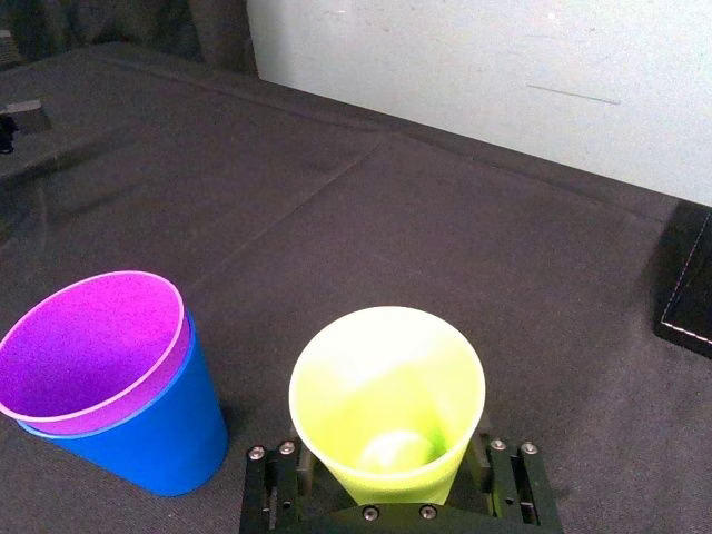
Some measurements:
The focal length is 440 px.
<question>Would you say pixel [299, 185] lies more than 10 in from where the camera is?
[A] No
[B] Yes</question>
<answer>[B] Yes</answer>
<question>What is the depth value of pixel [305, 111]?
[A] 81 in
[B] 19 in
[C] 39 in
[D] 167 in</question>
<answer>[B] 19 in</answer>
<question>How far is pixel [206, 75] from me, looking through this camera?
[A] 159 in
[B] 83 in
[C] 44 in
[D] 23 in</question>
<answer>[D] 23 in</answer>
